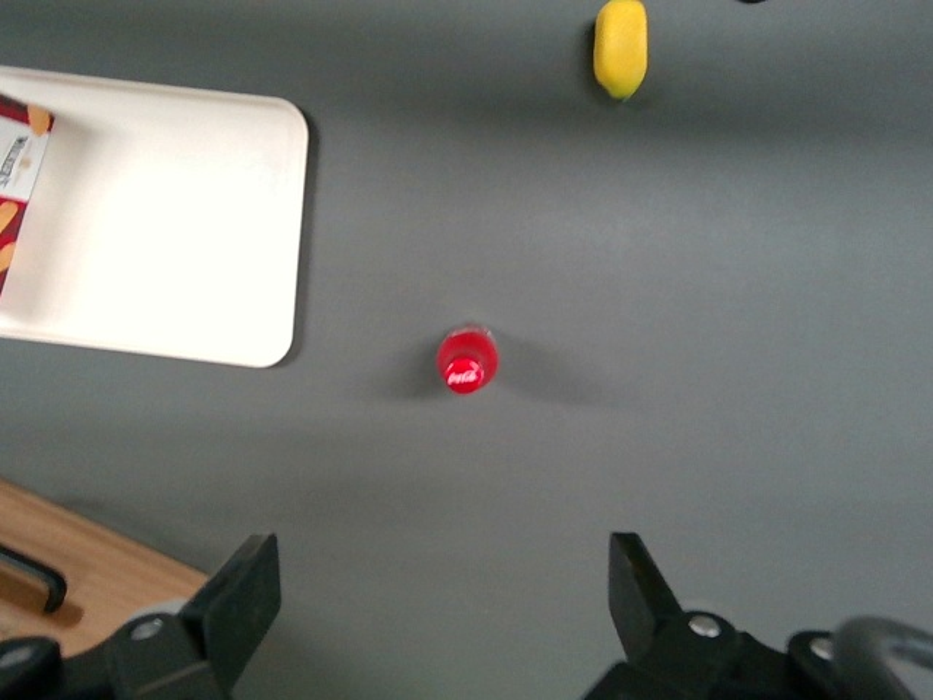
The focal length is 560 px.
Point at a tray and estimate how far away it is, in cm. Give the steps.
Pixel: (162, 219)
Opposite edges: (129, 351), (160, 86)
Size in pixels = sqrt((160 - 129)^2 + (351 - 86)^2) = 267 px
Real size ≈ 26.9 cm
Depth = focal length * real size / size in pixels = 560 * 26.9 / 267 = 56.4 cm
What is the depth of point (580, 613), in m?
0.60
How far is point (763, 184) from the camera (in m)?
0.55
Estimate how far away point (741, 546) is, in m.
0.59
